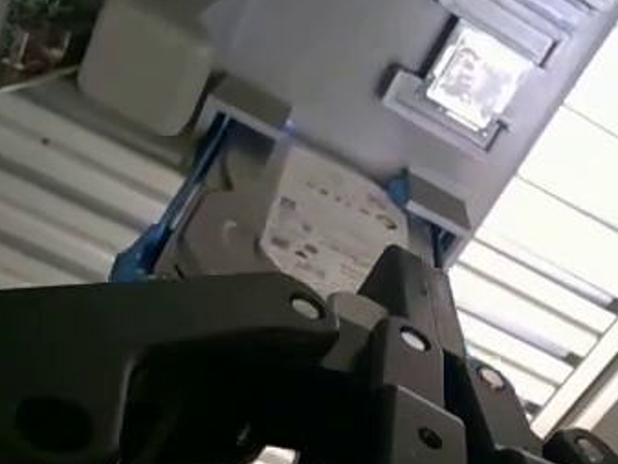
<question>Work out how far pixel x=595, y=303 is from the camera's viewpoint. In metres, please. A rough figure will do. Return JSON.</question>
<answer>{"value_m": 0.38}</answer>
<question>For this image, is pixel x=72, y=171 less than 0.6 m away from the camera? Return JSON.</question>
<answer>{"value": true}</answer>
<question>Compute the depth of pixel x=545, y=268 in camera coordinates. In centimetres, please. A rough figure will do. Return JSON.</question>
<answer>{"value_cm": 37}</answer>
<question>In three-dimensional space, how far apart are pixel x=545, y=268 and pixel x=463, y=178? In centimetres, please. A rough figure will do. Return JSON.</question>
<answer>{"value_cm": 7}</answer>
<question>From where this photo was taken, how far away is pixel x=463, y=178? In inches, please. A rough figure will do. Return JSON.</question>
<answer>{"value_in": 14}</answer>
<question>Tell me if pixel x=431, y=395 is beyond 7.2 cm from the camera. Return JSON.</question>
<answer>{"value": true}</answer>
